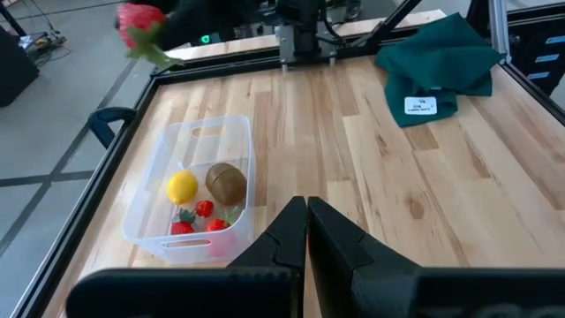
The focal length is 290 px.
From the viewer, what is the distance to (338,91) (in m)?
0.575

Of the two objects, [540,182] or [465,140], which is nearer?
[540,182]

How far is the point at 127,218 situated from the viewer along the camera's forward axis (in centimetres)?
41.3

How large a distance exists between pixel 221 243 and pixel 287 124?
0.260 metres

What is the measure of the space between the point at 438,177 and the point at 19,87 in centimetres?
380.5

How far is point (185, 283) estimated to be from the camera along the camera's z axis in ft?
0.113

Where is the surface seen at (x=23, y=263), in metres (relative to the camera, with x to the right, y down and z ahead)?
(-1.345, 0.523, 1.457)

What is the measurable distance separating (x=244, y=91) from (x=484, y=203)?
19.01 inches

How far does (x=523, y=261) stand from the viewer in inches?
12.23

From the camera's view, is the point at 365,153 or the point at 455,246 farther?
the point at 365,153

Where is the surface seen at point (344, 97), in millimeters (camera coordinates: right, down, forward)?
(117, -126, 559)

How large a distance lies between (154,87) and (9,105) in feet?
10.001

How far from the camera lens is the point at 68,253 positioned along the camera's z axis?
0.397 m

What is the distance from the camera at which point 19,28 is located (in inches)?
137.66

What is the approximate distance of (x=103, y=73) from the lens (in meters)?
2.823

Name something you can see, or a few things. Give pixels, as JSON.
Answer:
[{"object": "clear tupperware", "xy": [190, 189]}]

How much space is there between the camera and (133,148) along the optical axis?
54.8cm

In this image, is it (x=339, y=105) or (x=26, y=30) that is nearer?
(x=339, y=105)
